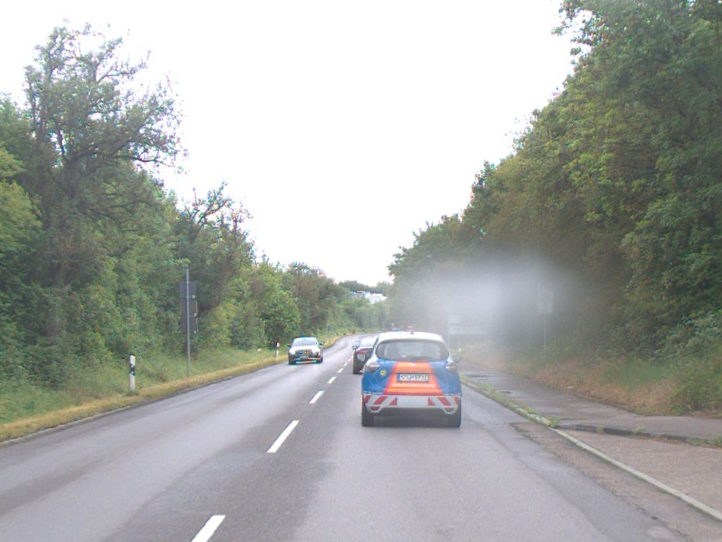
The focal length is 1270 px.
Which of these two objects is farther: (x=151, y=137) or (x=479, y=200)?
(x=479, y=200)

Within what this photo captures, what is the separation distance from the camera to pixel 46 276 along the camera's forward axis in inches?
1373

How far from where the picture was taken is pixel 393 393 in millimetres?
20371

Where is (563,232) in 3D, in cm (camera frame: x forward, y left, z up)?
(3664, -588, 105)

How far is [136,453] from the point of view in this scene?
1708 centimetres

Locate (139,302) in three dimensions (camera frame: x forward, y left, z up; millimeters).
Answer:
(54193, 9398, -1315)

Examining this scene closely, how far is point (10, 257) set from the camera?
33.7 meters

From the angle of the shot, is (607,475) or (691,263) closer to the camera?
(607,475)

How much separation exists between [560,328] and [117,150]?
20696mm

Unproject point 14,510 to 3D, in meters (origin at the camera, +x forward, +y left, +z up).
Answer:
(11.68, 3.18, -2.09)

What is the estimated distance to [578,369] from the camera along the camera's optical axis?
33167mm

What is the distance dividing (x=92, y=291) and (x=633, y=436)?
2625 centimetres

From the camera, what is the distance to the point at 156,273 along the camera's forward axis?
58666 millimetres

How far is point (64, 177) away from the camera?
34.7m

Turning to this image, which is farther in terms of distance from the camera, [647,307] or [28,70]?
[28,70]

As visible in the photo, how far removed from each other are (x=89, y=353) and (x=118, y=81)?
36.6 ft

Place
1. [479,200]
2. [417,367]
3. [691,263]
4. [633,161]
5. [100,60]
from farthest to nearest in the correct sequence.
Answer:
[479,200]
[100,60]
[633,161]
[691,263]
[417,367]

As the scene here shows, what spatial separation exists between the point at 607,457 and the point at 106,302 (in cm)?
3288

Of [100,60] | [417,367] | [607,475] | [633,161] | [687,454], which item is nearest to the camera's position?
[607,475]

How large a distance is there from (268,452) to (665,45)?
37.7 ft

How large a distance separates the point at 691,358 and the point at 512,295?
117 ft

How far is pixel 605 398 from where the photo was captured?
28.0 m

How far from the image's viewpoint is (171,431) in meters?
21.0
